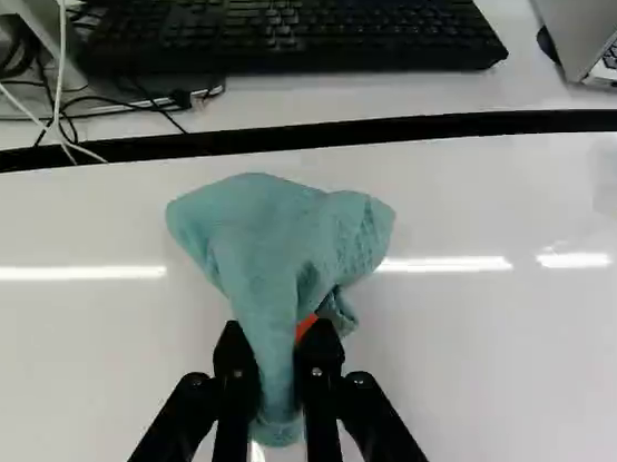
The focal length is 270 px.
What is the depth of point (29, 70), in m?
0.271
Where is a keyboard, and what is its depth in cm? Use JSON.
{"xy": [299, 31], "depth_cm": 26.8}
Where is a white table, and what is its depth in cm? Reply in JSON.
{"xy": [54, 367], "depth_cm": 20.6}
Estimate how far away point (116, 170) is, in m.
0.269
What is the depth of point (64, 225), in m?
0.251
